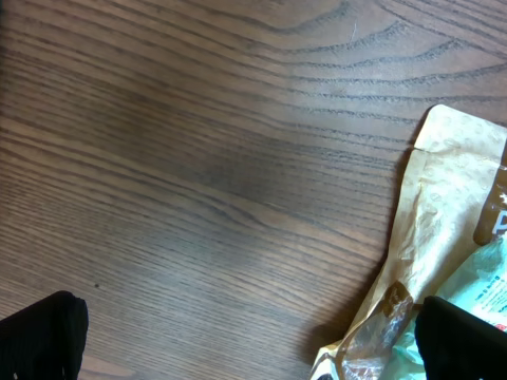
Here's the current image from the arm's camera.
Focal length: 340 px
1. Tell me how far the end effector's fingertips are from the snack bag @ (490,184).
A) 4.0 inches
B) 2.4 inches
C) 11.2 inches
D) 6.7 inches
D
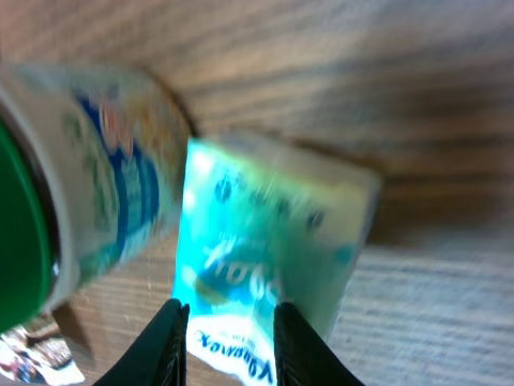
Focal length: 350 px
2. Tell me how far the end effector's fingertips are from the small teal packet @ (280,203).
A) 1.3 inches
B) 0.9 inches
A
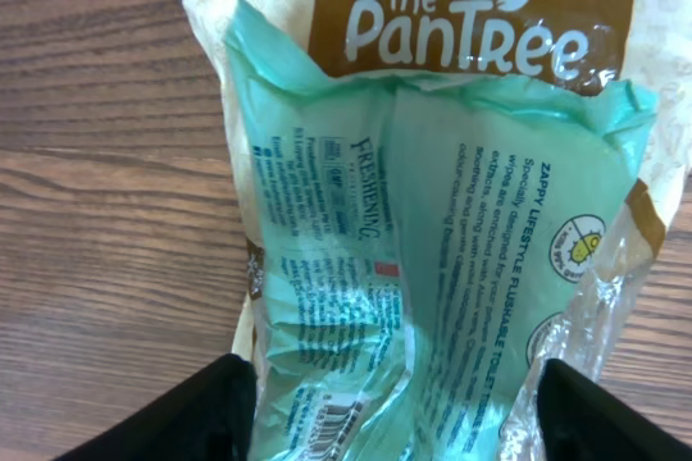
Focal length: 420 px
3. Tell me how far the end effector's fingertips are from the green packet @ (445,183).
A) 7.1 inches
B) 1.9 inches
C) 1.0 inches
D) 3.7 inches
B
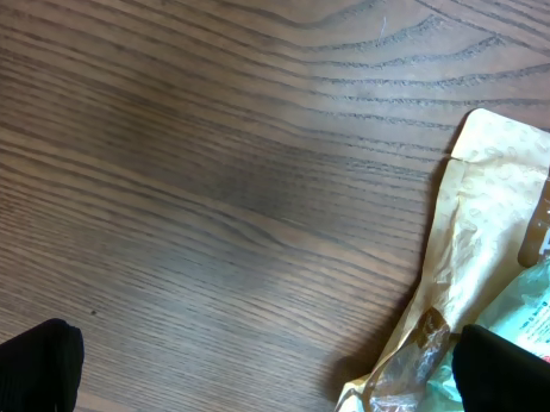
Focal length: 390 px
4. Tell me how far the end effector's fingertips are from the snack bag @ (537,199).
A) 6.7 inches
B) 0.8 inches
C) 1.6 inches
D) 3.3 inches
A
